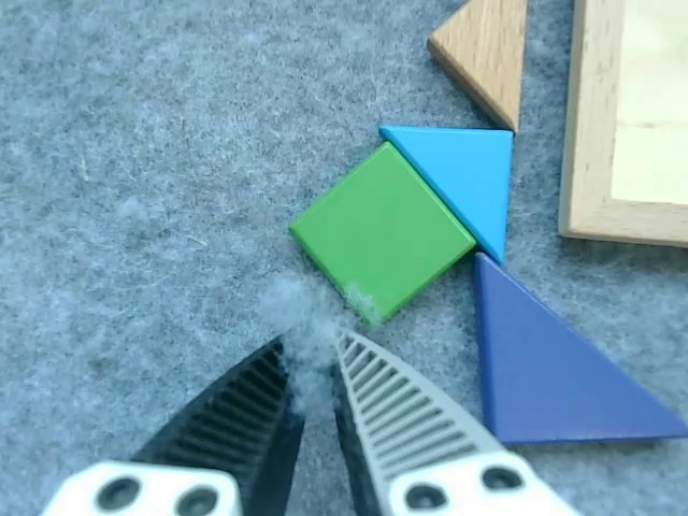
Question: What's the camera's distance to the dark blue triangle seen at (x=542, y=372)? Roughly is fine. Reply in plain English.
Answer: The depth of the dark blue triangle seen at (x=542, y=372) is 115 millimetres.

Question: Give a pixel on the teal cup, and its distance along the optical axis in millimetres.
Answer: I don't see the teal cup anywhere in the frame.

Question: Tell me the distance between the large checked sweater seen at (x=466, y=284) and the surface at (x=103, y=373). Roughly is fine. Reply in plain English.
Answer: No large checked sweater in view, so I can't say.

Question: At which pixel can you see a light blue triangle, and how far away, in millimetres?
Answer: (x=464, y=177), 121 millimetres

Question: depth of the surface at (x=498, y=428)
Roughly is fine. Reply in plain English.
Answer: The estimated depth of the surface at (x=498, y=428) from the camera is 115 millimetres.

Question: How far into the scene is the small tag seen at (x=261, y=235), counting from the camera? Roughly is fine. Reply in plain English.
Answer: I don't see the small tag anywhere in the frame.

